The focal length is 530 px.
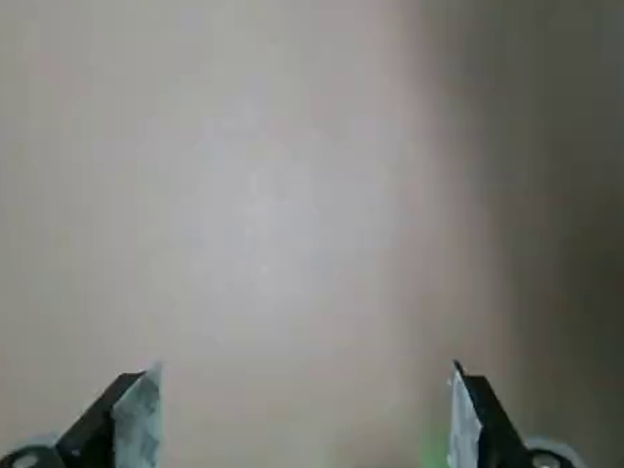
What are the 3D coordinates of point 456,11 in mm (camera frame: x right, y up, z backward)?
(153, 236, -540)

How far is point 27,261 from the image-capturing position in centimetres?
66.3

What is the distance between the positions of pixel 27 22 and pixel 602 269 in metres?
0.714

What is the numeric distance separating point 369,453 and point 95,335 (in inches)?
15.40

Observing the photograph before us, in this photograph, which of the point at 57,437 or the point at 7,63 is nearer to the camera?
the point at 7,63

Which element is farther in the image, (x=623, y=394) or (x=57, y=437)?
(x=57, y=437)

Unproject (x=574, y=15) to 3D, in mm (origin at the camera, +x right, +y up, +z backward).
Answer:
(277, 231, -532)

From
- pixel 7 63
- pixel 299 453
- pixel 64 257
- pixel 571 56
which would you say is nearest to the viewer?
pixel 571 56

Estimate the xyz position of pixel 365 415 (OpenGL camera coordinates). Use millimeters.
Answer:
(71, -237, -696)

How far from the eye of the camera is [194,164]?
61.2 cm

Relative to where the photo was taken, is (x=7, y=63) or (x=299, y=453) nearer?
(x=7, y=63)

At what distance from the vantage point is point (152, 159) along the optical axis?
24.16 inches

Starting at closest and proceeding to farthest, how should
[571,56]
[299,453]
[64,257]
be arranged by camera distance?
[571,56] → [64,257] → [299,453]

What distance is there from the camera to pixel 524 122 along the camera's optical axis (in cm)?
56.9

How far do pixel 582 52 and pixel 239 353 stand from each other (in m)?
0.535

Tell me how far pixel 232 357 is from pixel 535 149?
1.463 ft

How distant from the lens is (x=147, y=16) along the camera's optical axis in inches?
22.27

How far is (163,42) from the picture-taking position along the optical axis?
57.3 cm

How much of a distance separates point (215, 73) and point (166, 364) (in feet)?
1.222

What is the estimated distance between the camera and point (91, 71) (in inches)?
23.13

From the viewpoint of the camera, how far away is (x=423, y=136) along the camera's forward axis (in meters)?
0.582

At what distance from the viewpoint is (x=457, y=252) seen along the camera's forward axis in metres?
0.620

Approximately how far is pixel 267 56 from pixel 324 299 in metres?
0.293
